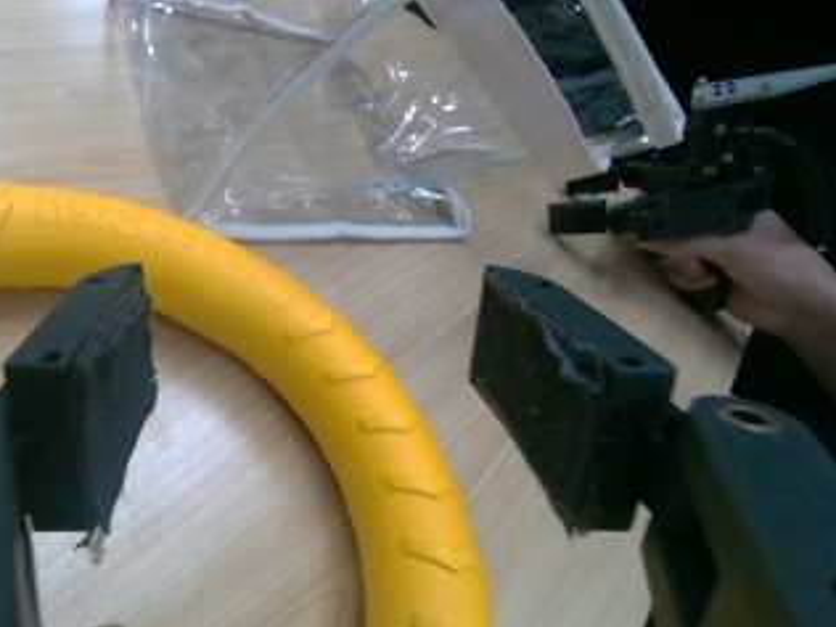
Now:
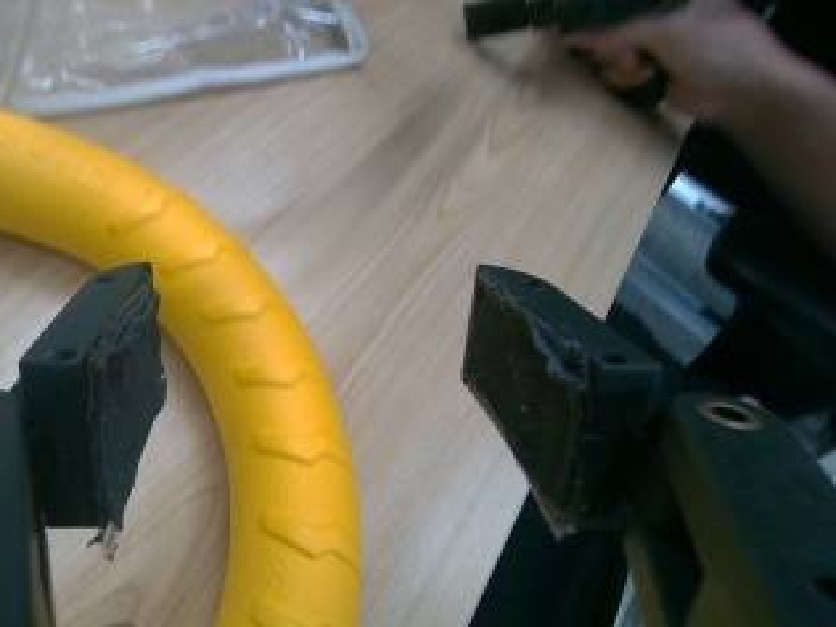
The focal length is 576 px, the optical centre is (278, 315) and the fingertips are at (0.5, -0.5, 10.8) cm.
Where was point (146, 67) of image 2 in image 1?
[296, 213]
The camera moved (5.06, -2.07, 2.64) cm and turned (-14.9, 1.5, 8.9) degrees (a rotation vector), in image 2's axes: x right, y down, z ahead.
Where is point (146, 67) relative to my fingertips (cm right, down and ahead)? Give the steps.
In image 1: (296, 213)
Lens distortion: small
With the camera's turn undone = (296, 213) rotated by (14.9, -1.5, -8.9) degrees = (252, 47)
Parallax in x = 252 - 146 = 106 px
Pixels from centre = 252 - 278 = -26 px
Depth = (focal length · move right - pixels from centre · move ahead) / parallax = (576 · 5.06 - (-26) · 2.64) / 106 = (2914.56 - (-68.64)) / 106 = 2983.2 / 106 = 28.1 cm
Right of the camera = (x - centre x) · depth / focal length = (146 - 278) · 28.1 / 576 = -6.4 cm
Down from the camera = (y - centre y) · depth / focal length = (67 - 315) · 28.1 / 576 = -12.1 cm
From the fingertips = (right, down, depth) - fingertips = (-6.4, -12.1, 28.1) - (0.5, -0.5, 10.8) = (-6.9, -11.6, 17.3) cm
Between the fingers? no
